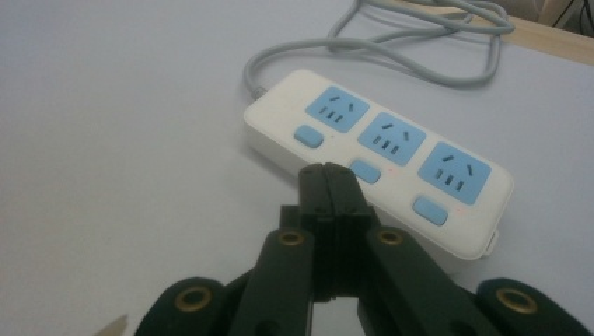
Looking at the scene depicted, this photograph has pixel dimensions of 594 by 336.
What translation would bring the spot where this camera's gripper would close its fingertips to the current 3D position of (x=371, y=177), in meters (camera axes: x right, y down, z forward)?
(0.035, -0.001, 0.066)

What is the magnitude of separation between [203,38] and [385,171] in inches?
9.24

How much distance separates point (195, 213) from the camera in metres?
0.20

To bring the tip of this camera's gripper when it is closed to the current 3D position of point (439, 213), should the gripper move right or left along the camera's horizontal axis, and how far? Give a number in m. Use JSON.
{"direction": "right", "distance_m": 0.069}

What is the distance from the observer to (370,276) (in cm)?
7.0

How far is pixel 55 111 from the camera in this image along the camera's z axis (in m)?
0.25

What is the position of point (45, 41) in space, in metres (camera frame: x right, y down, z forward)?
(-0.252, -0.127, 0.304)

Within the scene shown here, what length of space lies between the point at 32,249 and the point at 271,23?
0.917ft

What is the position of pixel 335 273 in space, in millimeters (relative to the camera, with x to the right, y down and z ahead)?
(10, 28, 81)

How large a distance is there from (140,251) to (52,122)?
0.15 metres

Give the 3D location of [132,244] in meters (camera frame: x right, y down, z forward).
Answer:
(-0.101, 0.047, 0.186)

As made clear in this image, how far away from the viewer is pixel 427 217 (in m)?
0.16

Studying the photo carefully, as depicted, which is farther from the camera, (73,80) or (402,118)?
(73,80)

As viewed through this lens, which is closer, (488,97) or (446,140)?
(446,140)

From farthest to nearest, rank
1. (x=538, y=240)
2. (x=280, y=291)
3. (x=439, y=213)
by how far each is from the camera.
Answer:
(x=538, y=240)
(x=439, y=213)
(x=280, y=291)

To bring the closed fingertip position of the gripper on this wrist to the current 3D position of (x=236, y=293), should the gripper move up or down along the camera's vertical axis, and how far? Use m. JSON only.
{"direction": "down", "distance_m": 0.020}

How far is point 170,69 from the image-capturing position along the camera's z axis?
0.916ft

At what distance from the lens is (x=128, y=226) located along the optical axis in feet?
0.63

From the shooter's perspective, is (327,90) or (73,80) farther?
(73,80)

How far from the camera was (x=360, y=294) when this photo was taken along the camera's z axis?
7.8 cm

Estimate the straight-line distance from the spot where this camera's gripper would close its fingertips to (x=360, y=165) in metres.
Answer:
0.08

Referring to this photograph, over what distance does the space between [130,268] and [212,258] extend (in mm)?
48

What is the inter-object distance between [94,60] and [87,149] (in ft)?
0.36

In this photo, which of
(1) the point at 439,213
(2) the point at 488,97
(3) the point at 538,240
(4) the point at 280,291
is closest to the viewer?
(4) the point at 280,291

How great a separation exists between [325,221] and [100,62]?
30.3 cm

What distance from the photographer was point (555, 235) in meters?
0.19

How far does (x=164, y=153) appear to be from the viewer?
22.5 centimetres
